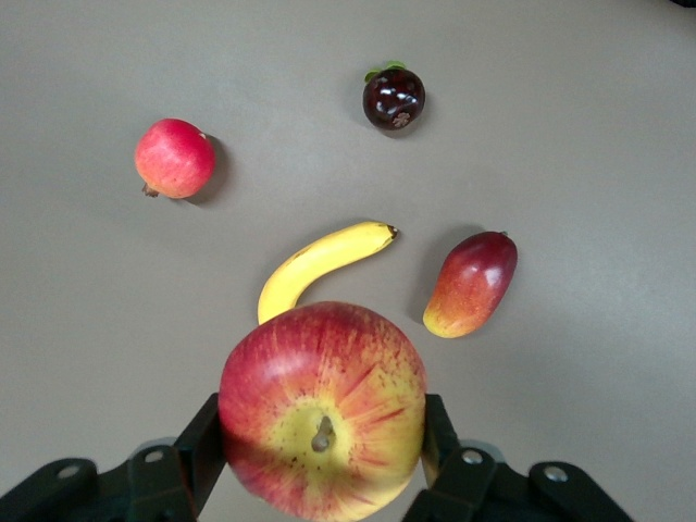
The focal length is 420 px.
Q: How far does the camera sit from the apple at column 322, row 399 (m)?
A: Looks like 0.127 metres.
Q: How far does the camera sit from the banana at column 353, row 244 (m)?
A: Looks like 0.432 metres.
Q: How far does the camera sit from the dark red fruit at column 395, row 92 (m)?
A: Looks like 0.398 metres.
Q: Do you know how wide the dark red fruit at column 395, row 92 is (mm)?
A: Probably around 59 millimetres.
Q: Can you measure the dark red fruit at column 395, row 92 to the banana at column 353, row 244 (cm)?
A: My estimate is 15.1 centimetres.
